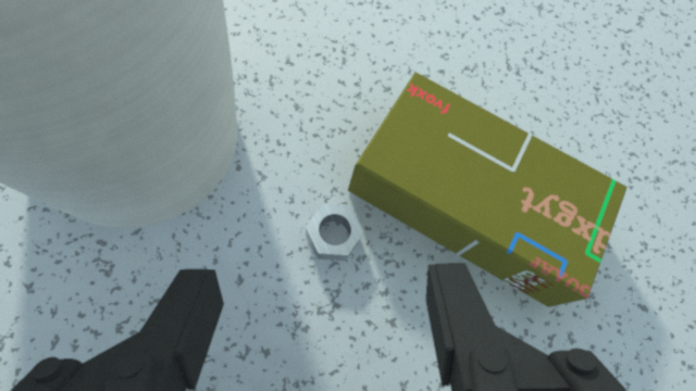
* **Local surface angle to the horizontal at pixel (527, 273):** 90°
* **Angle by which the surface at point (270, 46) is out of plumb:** 90°
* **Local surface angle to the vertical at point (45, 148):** 2°
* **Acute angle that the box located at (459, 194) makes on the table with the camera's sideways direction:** 30°
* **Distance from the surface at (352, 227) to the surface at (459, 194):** 3 cm
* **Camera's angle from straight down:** 21°
